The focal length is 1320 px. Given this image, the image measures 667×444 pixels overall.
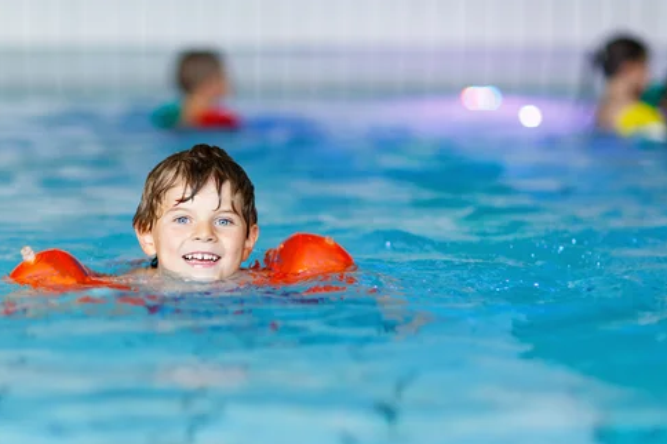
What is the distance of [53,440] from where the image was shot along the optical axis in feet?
7.94

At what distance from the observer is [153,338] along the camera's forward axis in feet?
10.2

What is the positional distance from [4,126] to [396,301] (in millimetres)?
5333

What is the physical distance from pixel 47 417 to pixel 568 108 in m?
7.46

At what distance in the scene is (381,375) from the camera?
111 inches

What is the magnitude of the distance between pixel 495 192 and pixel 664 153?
5.61 feet

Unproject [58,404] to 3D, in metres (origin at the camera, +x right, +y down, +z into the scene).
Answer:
(-0.55, 0.36, 2.61)

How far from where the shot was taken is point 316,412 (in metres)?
2.58

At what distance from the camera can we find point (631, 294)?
3.71 meters

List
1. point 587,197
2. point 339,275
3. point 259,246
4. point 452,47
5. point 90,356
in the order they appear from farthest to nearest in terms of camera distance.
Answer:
point 452,47 → point 587,197 → point 259,246 → point 339,275 → point 90,356

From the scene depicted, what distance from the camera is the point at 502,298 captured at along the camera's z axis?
3.63m

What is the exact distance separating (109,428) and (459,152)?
16.5 ft

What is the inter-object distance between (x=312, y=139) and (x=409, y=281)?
13.1 feet

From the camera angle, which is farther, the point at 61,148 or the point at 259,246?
the point at 61,148

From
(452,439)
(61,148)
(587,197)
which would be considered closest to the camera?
(452,439)

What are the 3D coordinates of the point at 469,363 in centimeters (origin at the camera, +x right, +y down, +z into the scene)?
(30, 32, 295)

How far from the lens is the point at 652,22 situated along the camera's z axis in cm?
1081

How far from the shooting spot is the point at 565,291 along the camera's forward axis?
3743mm

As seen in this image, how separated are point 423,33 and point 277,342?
820 centimetres

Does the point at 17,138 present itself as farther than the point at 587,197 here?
Yes

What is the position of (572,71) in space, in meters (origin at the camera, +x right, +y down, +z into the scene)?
(1.91, -1.21, 10.56)

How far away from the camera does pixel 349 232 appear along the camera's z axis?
194 inches

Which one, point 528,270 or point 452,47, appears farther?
point 452,47
